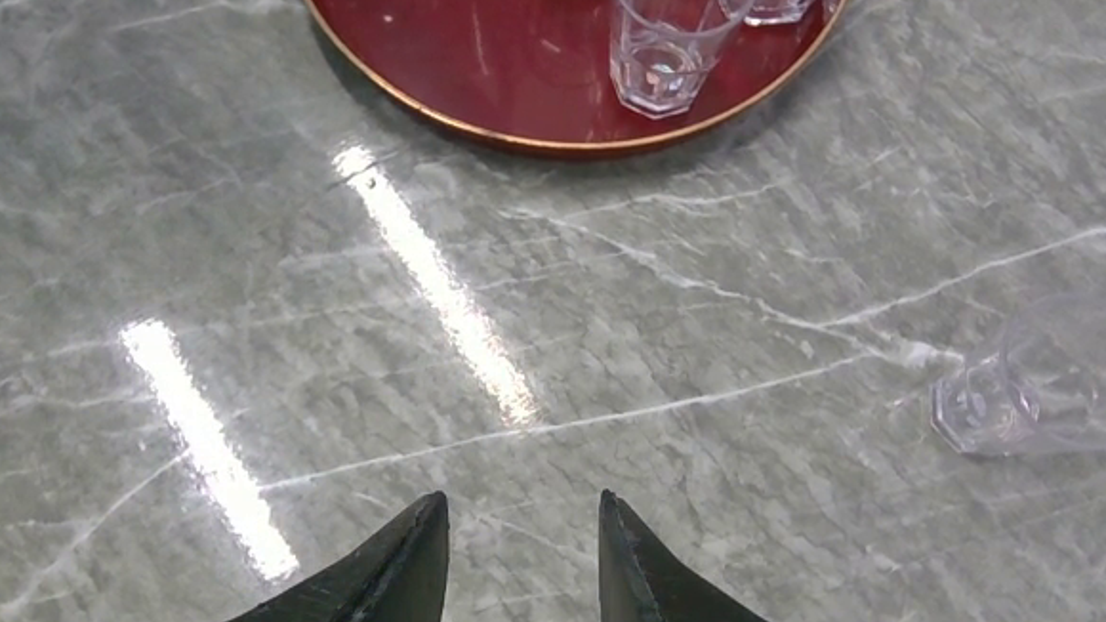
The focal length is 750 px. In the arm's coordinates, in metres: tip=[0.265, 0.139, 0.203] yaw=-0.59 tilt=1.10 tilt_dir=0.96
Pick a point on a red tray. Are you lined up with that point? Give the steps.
Red tray: pixel (491, 52)
Going straight down, the gripper lands at: (526, 559)
Offset right in the image ≈ -0.020 m
Offset up in the image ≈ 0.258 m
Image right, in the arm's axes = (cos(yaw), sin(yaw)) = (cos(-0.59), sin(-0.59)) = (0.831, -0.556)
Image up, in the arm's axes = (-sin(yaw), cos(yaw)) = (0.556, 0.831)
Move = offset right × image right + offset up × image up = -0.020 × (0.831, -0.556) + 0.258 × (0.556, 0.831) = (0.127, 0.226) m
Target = tip + move = (0.265, 0.139) + (0.127, 0.226) = (0.392, 0.365) m
Distance to move = √(0.127² + 0.226²) = 0.259 m
Lined up (within 0.02 m)? 0.259 ≥ 0.02, so no
